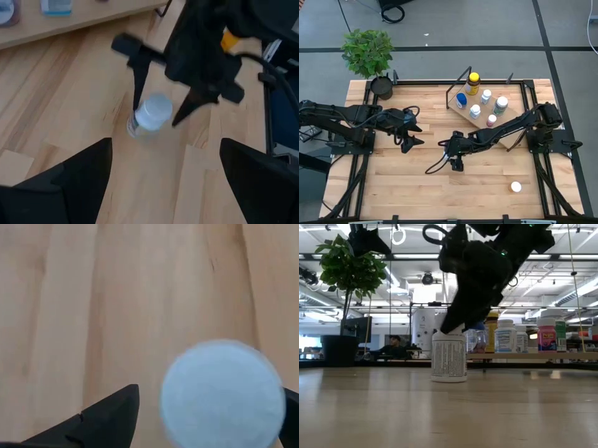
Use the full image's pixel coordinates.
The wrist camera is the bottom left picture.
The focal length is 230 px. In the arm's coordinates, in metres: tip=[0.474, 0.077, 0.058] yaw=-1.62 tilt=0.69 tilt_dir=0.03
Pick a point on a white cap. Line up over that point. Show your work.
White cap: pixel (221, 401)
Spot straight below the gripper: (205, 393)
Gap right in the image ≈ 0.004 m
Gap up in the image ≈ -0.008 m
Image right, in the arm's axes = (cos(yaw), sin(yaw)) = (cos(-1.62), sin(-1.62)) = (-0.049, -0.999)
Image up, in the arm's axes = (-sin(yaw), cos(yaw)) = (0.999, -0.049)
Move = gap right × image right + gap up × image up = 0.004 × (-0.049, -0.999) + (-0.008) × (0.999, -0.049) = (-0.008, -0.004) m
Target = tip + move = (0.474, 0.077) + (-0.008, -0.004) = (0.466, 0.073) m
Distance to move = √((-0.008)² + (-0.004)²) = 0.009 m
Lined up before moving (within 0.02 m)? 0.009 < 0.02, so yes
